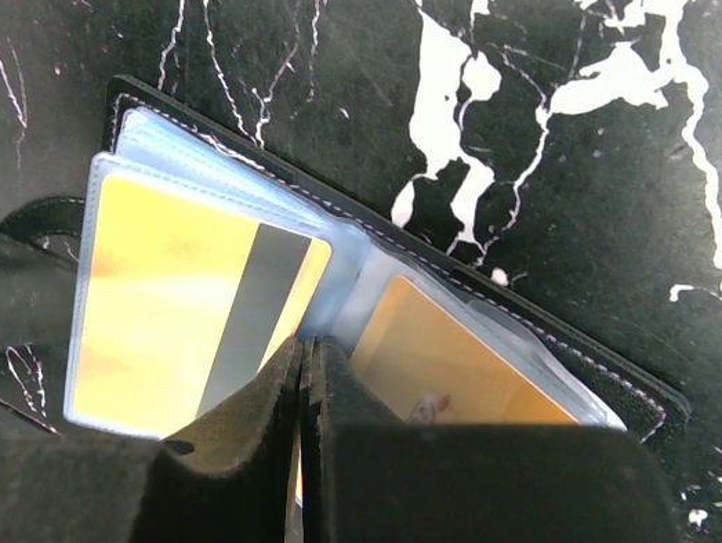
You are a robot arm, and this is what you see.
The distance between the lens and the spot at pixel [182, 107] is 6 inches.
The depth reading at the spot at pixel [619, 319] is 5 inches.
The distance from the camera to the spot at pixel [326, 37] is 5 inches.
